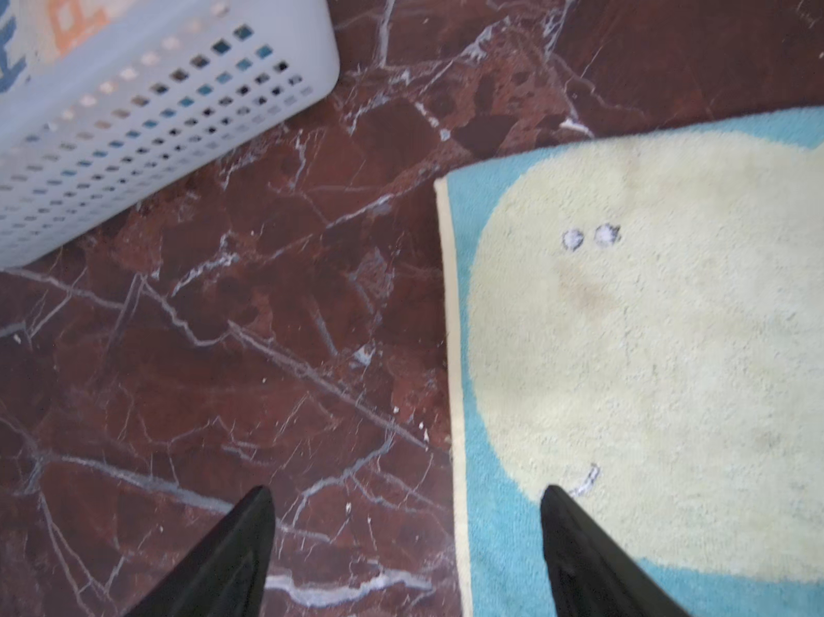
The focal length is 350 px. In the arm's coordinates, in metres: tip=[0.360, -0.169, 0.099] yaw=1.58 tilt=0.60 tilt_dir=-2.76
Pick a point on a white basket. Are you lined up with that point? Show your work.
White basket: at (196, 72)
Spot straight below the gripper: (446, 429)
Gap right in the image ≈ -0.089 m
Gap up in the image ≈ 0.144 m
Image right, in the arm's axes = (cos(yaw), sin(yaw)) = (cos(1.58), sin(1.58)) = (-0.009, 1.000)
Image up, in the arm's axes = (-sin(yaw), cos(yaw)) = (-1.000, -0.009)
Move = gap right × image right + gap up × image up = -0.089 × (-0.009, 1.000) + 0.144 × (-1.000, -0.009) = (-0.143, -0.090) m
New position = tip + move = (0.360, -0.169) + (-0.143, -0.090) = (0.217, -0.259) m
Distance to move = √((-0.143)² + (-0.090)²) = 0.169 m
Lined up (within 0.02 m)? 0.169 ≥ 0.02, so no
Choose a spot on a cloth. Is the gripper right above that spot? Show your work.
Cloth: at (676, 275)
Spot straight below the gripper: (446, 429)
Gap right in the image ≈ 0.105 m
Gap up in the image ≈ 0.070 m
Image right, in the arm's axes = (cos(yaw), sin(yaw)) = (cos(1.58), sin(1.58)) = (-0.009, 1.000)
Image up, in the arm's axes = (-sin(yaw), cos(yaw)) = (-1.000, -0.009)
Move = gap right × image right + gap up × image up = 0.105 × (-0.009, 1.000) + 0.070 × (-1.000, -0.009) = (-0.071, 0.104) m
New position = tip + move = (0.360, -0.169) + (-0.071, 0.104) = (0.289, -0.065) m
Distance to move = √((-0.071)² + 0.104²) = 0.126 m
Lined up (within 0.02 m)? 0.126 ≥ 0.02, so no
